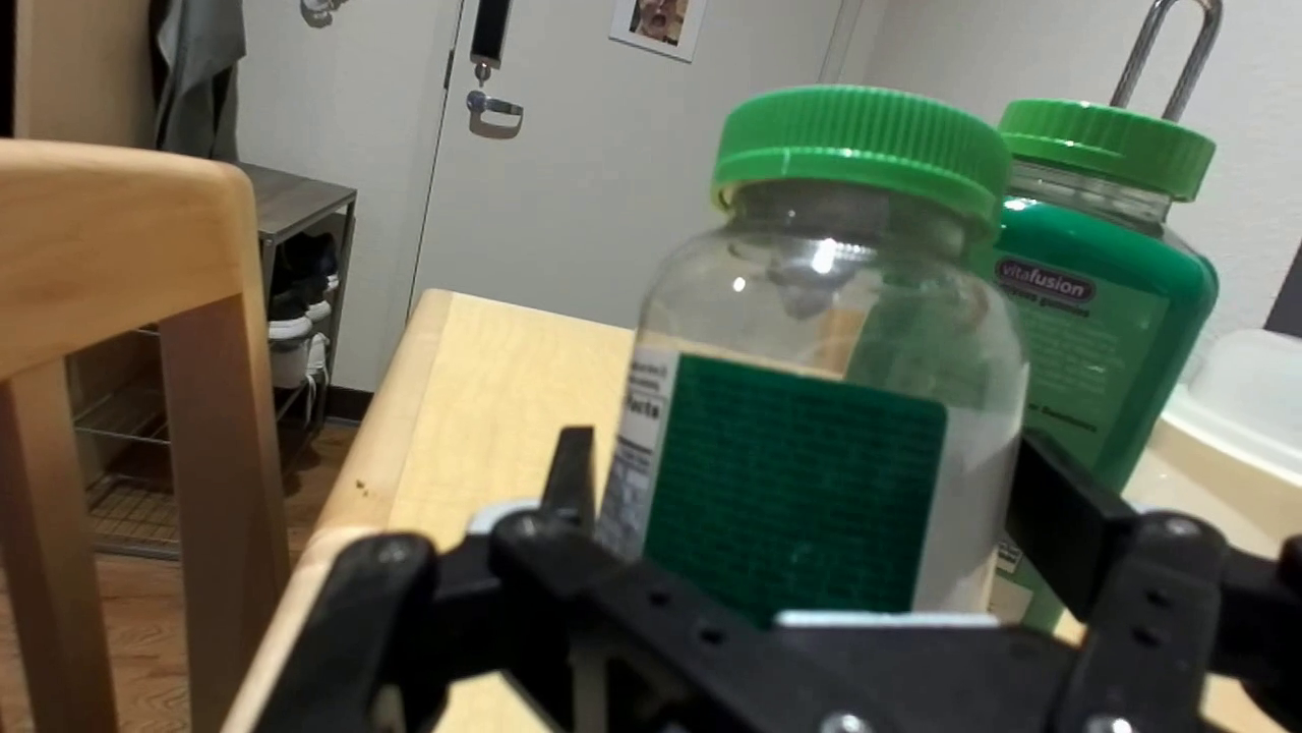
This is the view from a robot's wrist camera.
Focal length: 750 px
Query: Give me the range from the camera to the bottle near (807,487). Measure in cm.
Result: It's about 12.0 cm away.
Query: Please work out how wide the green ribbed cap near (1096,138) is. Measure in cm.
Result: Just about 1.8 cm.
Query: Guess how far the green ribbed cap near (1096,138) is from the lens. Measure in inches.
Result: Maybe 8.3 in.
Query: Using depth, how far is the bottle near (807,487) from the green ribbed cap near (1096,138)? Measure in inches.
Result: Estimated: 6.2 in.
